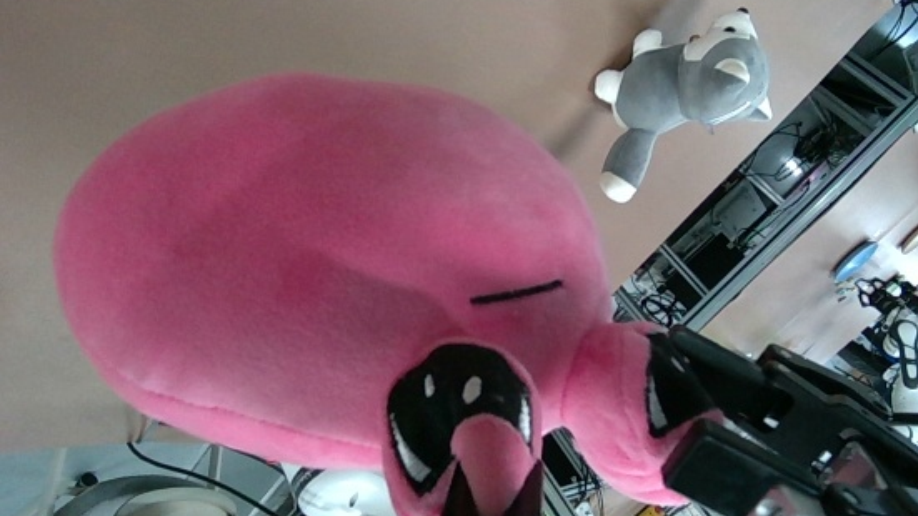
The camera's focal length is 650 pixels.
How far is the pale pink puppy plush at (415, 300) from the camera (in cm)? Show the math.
Physical size ≈ 16.9 cm
Edges: (56, 275), (610, 314)
Apparent size = √((610 - 56)² + (314 - 275)²) = 555 px
Distance from the camera = focal length · physical size / apparent size = 650 · 16.9 / 555 = 19.8 cm
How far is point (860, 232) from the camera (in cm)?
214.1
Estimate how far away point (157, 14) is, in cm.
47.9
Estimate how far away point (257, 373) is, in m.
0.180
